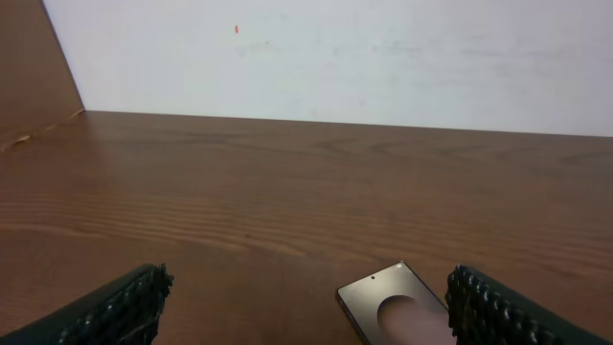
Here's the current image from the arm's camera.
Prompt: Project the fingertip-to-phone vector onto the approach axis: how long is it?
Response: About 10.8 cm.

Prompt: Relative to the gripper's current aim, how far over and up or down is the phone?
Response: 7.3 cm right, 14.4 cm down.

